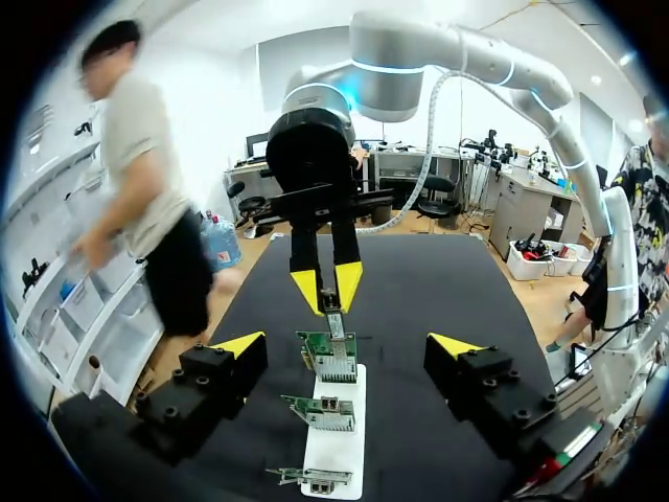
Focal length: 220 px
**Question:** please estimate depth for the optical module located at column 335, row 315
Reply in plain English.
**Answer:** Depth: 0.18 m.

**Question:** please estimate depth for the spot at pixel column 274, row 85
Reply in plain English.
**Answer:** Depth: 2.22 m.

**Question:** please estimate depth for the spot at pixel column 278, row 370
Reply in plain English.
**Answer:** Depth: 0.33 m.

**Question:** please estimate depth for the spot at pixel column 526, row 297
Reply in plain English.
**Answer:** Depth: 1.27 m.

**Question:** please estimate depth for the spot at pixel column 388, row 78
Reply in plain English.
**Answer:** Depth: 0.20 m.

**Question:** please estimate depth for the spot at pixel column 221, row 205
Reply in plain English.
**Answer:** Depth: 2.38 m.

